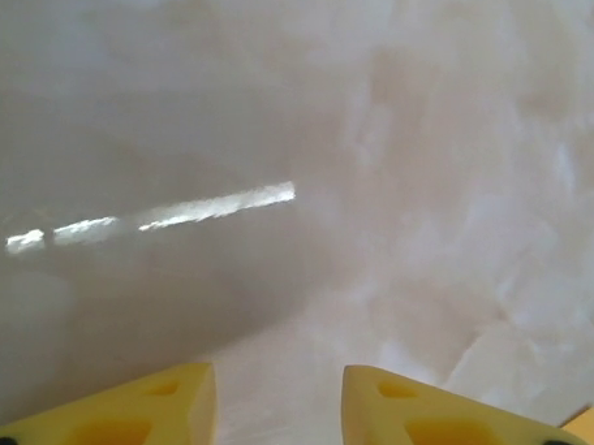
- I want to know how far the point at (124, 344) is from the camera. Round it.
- 9cm
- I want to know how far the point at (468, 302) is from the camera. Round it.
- 14cm
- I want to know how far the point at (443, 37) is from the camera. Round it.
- 12cm
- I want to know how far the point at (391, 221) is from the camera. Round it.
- 12cm
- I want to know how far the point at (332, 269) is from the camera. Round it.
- 11cm
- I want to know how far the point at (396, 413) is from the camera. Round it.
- 7cm
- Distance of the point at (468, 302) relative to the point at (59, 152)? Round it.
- 11cm
